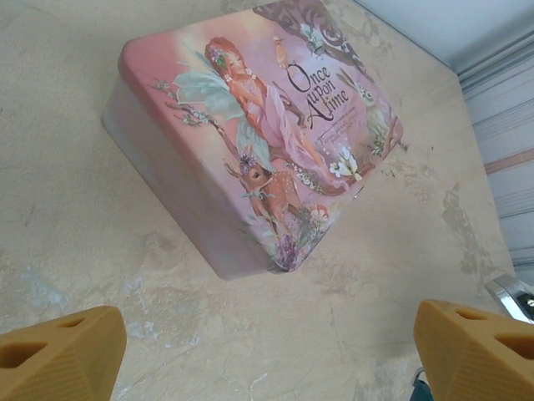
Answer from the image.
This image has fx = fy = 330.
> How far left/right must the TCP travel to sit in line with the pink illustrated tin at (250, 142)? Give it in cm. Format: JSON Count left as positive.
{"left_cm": 1.1}
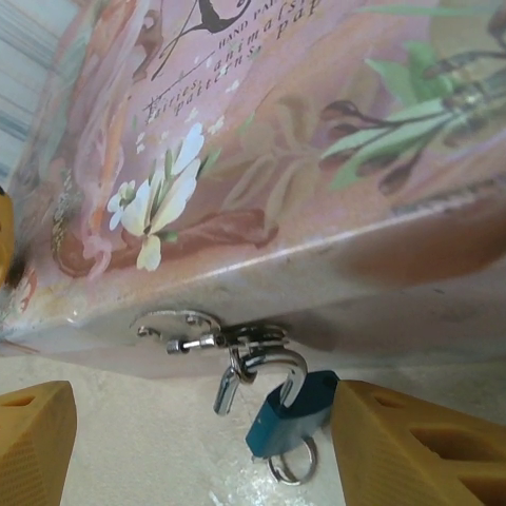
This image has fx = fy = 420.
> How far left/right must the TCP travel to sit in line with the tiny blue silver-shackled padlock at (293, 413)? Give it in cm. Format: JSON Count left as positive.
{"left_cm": -2.4}
